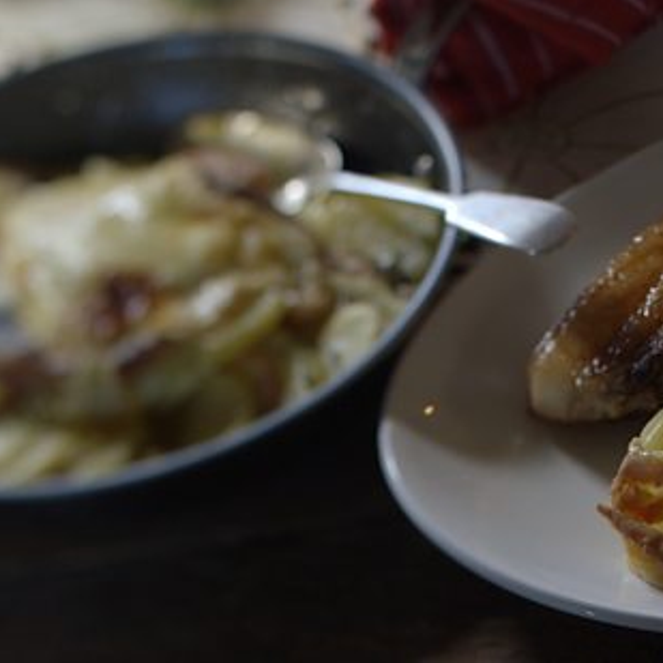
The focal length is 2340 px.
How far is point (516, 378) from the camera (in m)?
0.858
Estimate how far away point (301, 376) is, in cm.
91.6
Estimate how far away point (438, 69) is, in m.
0.991
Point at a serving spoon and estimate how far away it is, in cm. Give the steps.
Location: (331, 177)
Edges: (185, 129), (567, 237)
Apparent size = √((567 - 185)² + (237 - 129)²) = 397 px
Real size ≈ 17.3 cm
Depth = focal length · real size / apparent size = 2340 · 17.3 / 397 = 102.0 cm
